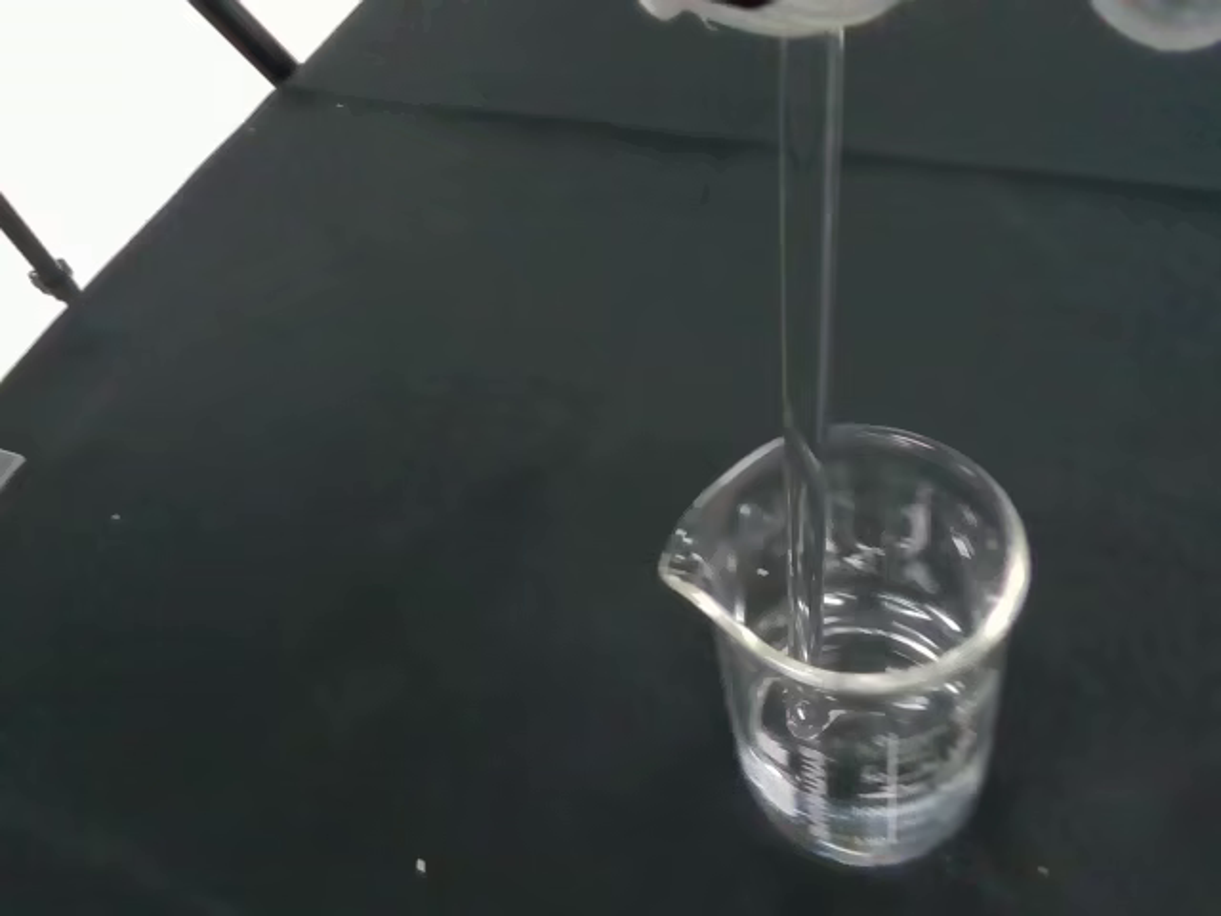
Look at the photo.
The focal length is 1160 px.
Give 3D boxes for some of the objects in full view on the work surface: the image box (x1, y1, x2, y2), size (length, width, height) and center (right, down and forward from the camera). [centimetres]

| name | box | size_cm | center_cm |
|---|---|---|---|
| clear glass beaker | [660, 426, 1030, 866] | [6.8, 6.5, 9.5] | [5.8, 5.0, 27.8] |

